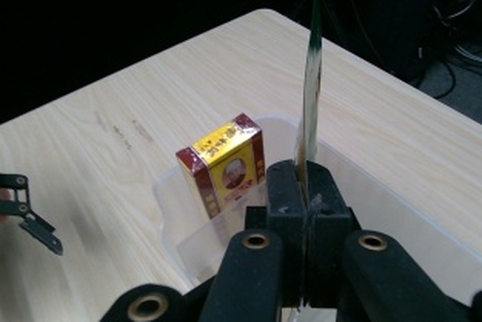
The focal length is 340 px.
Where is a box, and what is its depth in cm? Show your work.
Position in the image: (222, 161)
Edge pixels: (190, 187), (263, 144)
Span in the image = sqrt((263 - 190)**2 + (187 - 144)**2) = 85 px
Real span ~ 6.1 cm
Depth = focal length * real span / span in the image = 340 * 6.1 / 85 = 24.4 cm
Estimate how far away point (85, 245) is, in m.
0.328
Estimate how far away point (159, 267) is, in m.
0.309
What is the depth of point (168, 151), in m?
0.399
